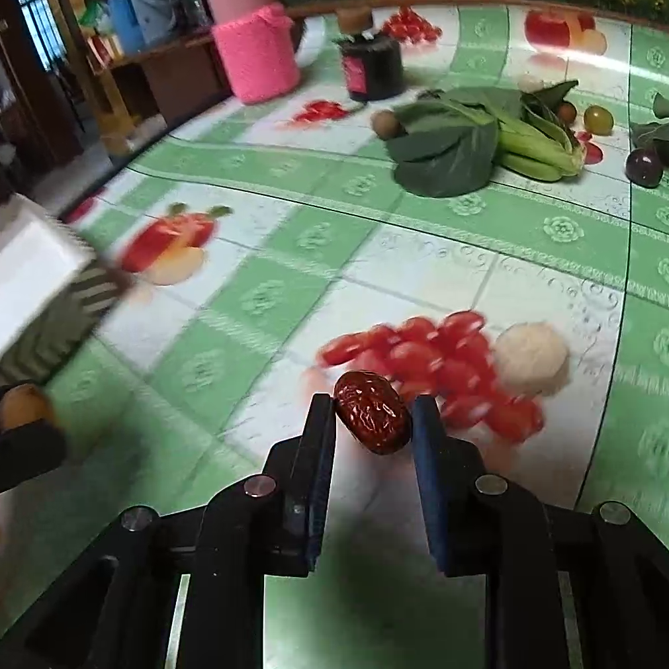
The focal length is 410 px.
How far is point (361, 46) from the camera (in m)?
0.32
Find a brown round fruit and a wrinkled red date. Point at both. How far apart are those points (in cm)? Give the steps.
Brown round fruit: at (25, 403), depth ≈ 10.5 cm
Wrinkled red date: at (370, 409), depth ≈ 12.0 cm
Offset across the image ≈ 12.2 cm
Depth offset = 12.0 - 10.5 = 1.5 cm
Straight-line distance = √(offset across the image² + depth offset²) = √(12.2² + 1.5²) = 12.3 cm
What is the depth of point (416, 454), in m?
0.10
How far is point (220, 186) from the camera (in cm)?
28.9
